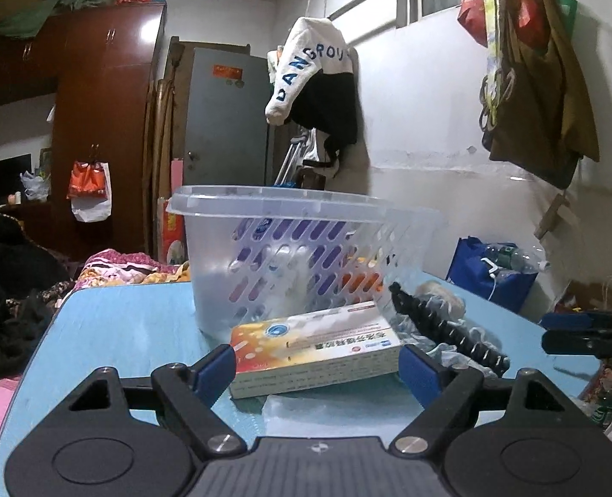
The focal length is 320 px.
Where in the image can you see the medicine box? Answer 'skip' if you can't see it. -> (x=317, y=350)
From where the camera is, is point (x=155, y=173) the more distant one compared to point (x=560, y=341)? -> yep
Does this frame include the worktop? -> yep
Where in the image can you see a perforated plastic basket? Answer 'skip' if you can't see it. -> (x=300, y=248)
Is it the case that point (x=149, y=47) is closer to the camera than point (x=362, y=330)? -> nope
